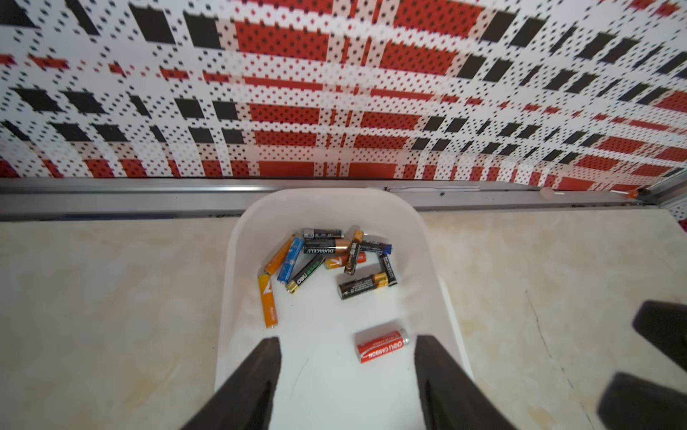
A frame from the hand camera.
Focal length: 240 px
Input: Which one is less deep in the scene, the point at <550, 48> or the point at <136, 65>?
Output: the point at <136, 65>
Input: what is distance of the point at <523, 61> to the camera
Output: 0.226m
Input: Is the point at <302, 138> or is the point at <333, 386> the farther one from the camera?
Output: the point at <302, 138>
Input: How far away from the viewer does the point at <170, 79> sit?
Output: 0.194m
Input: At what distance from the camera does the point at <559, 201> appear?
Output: 0.387m
